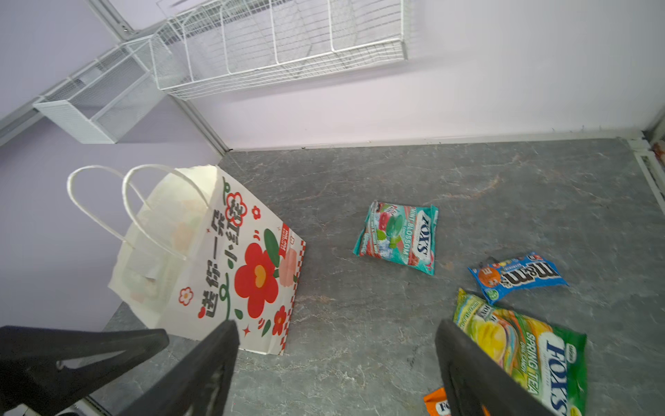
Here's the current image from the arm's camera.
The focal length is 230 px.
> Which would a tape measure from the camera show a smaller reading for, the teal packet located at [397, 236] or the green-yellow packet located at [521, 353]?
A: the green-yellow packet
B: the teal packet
A
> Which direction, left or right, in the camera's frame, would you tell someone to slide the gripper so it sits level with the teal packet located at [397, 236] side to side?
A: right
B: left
A
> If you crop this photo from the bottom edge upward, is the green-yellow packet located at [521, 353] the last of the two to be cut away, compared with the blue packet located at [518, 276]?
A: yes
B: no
B
